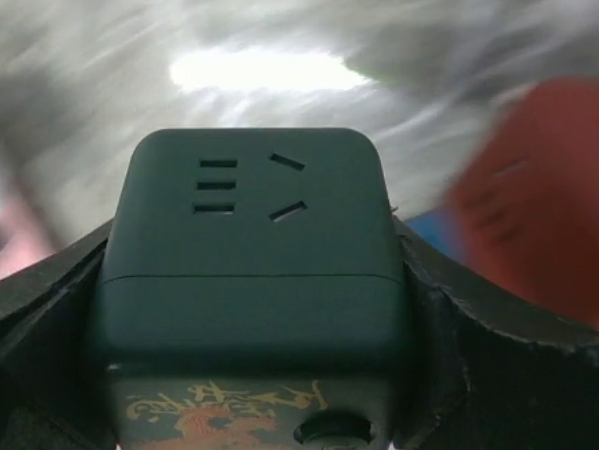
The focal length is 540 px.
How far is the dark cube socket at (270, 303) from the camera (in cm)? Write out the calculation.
Real span ≈ 5.4 cm
Opposite edges: (93, 303), (409, 303)
Apparent span = 409 − 93 = 316 px
Depth = focal length × real span ÷ apparent span = 540 × 5.4 ÷ 316 = 9.2 cm
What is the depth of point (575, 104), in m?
0.132
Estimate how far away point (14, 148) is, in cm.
29.6
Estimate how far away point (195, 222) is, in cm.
10.5
